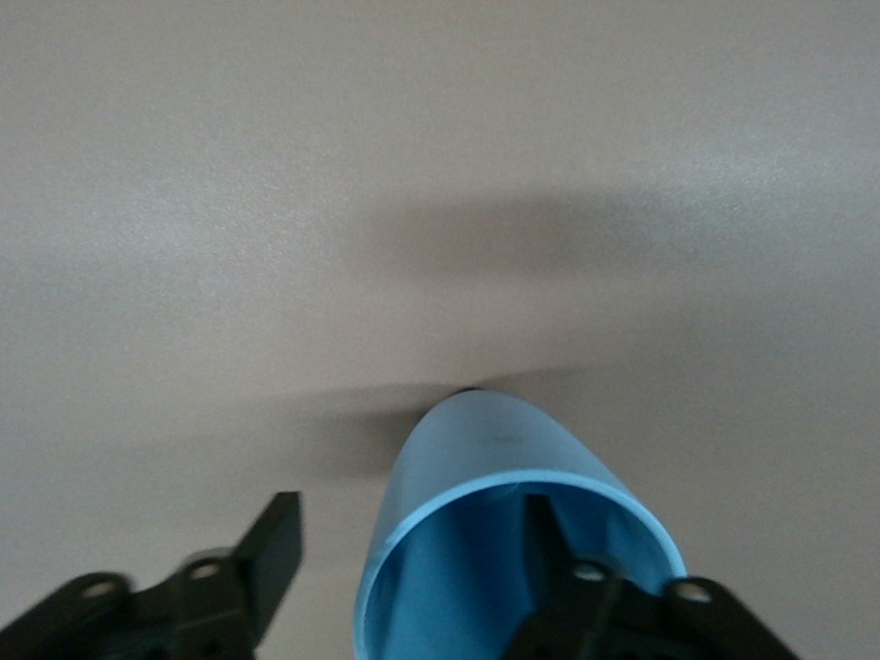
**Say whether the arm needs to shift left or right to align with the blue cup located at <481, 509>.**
Looks like right.

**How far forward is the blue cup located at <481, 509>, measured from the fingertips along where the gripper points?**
4.2 centimetres.

